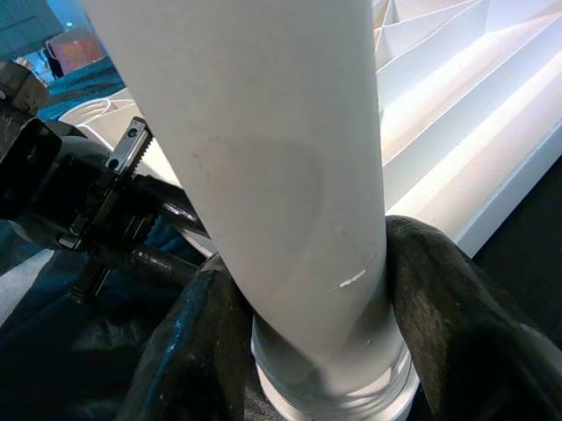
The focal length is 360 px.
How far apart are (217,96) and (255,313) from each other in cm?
4.7

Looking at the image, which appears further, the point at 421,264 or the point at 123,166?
the point at 123,166

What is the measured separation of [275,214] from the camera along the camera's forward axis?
0.192 feet

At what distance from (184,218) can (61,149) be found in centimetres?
6.0

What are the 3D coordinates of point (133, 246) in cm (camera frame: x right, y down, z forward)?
(-7.0, 1.9, 16.9)

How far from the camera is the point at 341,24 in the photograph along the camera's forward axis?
0.053 meters

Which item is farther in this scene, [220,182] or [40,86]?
[40,86]

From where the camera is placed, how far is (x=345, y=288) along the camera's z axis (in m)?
0.068

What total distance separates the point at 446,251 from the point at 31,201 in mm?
155

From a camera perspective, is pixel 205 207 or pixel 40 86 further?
pixel 40 86

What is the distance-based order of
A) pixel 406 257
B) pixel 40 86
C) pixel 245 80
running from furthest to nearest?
pixel 40 86 > pixel 406 257 > pixel 245 80

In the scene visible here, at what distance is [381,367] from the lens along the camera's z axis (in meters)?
0.091

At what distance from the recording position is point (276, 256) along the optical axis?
6.2 cm

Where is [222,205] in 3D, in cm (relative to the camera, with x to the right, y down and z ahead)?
(-1.0, 0.0, 6.0)

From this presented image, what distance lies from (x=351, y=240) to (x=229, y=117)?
30mm

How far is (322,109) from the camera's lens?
0.178 ft

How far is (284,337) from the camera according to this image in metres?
0.078

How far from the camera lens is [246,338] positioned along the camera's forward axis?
78mm

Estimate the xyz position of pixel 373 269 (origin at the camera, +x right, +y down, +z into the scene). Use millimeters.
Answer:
(19, 13, 71)

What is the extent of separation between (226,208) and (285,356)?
1.69 inches

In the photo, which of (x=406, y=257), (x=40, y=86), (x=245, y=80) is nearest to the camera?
(x=245, y=80)

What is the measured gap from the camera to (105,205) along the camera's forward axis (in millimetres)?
160

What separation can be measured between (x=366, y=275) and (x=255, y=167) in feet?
0.104
